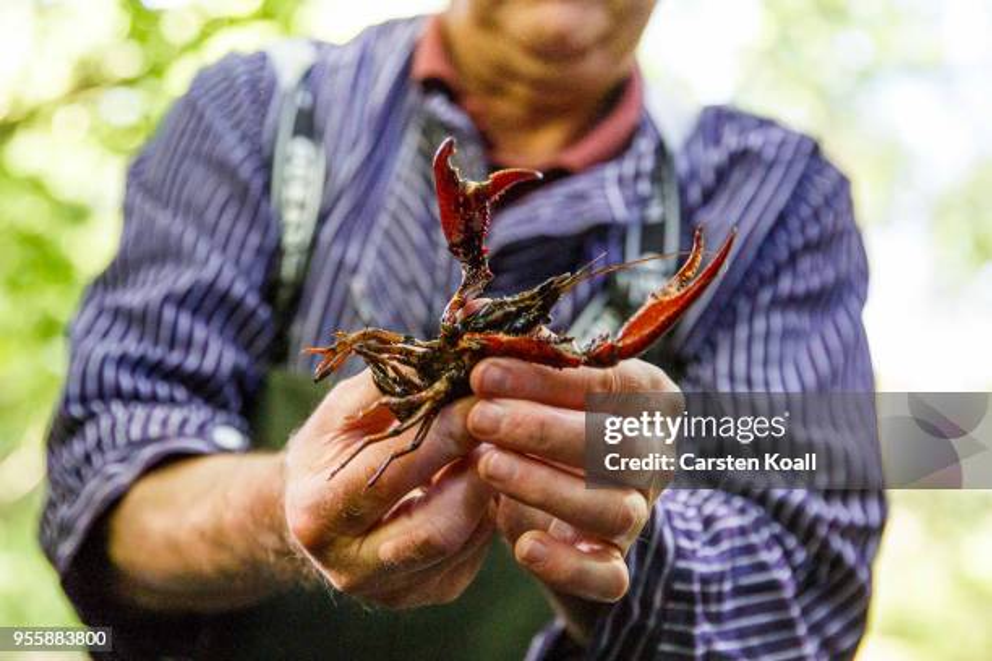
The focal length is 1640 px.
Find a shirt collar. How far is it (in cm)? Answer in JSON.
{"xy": [571, 154], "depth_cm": 93.3}
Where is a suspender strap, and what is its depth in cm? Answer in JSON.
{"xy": [294, 177], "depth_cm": 89.6}
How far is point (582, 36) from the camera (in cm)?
89.4
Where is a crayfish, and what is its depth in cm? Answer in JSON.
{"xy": [493, 319], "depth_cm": 62.7}
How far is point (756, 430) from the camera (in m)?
0.863
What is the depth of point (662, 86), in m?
0.973
